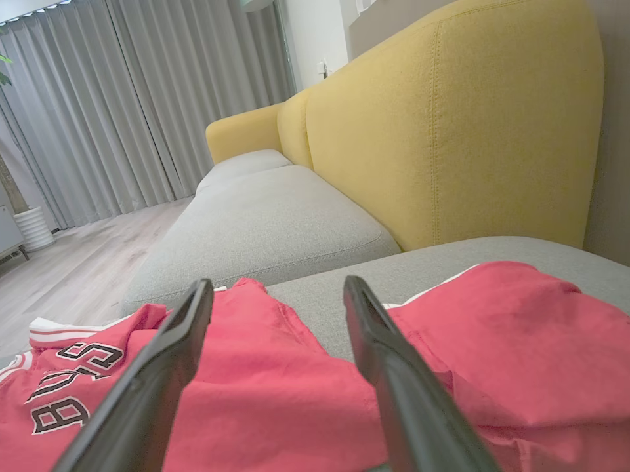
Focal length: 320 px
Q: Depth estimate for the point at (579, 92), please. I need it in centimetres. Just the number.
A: 52.1
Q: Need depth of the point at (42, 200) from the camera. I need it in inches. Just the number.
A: 125.1
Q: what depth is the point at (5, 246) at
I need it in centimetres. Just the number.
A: 217.6
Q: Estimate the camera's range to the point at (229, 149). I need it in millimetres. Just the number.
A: 2696
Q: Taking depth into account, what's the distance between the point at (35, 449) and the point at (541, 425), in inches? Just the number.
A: 12.9
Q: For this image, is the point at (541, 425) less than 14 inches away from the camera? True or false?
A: true
